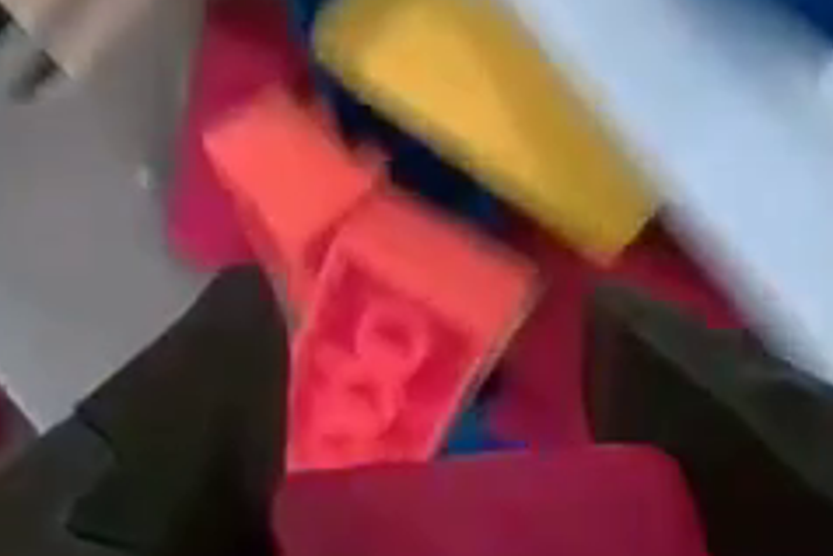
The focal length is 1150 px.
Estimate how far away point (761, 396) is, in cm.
7.8
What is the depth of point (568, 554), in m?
0.08
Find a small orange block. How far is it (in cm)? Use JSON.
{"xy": [295, 176], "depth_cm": 20.4}
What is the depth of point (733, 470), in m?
0.07
